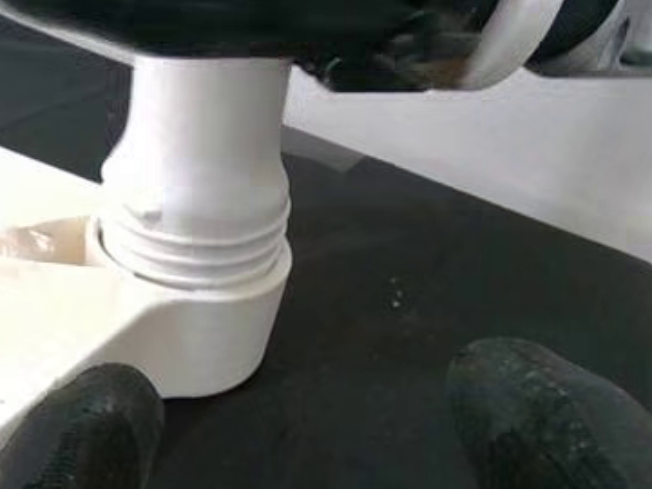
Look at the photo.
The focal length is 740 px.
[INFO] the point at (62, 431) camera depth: 2.9 inches
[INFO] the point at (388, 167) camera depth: 16.7 inches
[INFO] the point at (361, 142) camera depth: 17.8 inches
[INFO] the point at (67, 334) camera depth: 7.8 inches
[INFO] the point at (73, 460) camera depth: 2.7 inches
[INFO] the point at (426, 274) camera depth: 13.1 inches
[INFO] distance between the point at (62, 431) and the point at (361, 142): 15.3 inches
